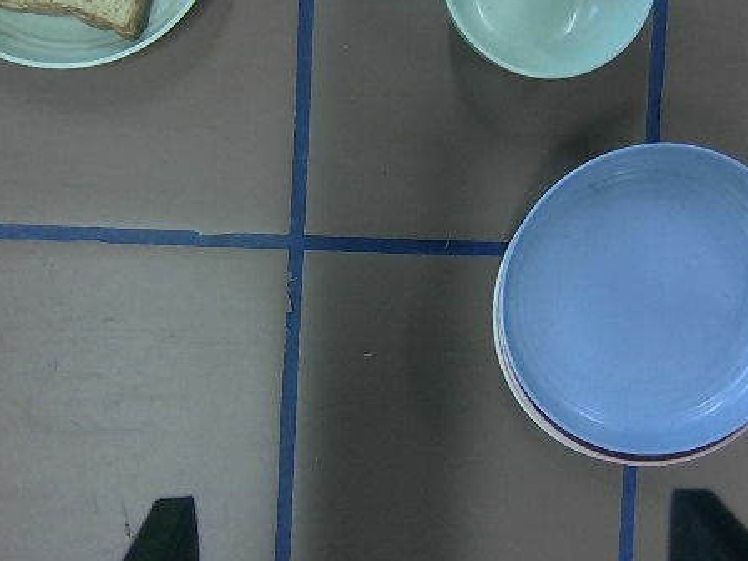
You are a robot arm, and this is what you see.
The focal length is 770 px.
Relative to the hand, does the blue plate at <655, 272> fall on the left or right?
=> Right
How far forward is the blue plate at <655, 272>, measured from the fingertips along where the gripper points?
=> Around 37.6cm
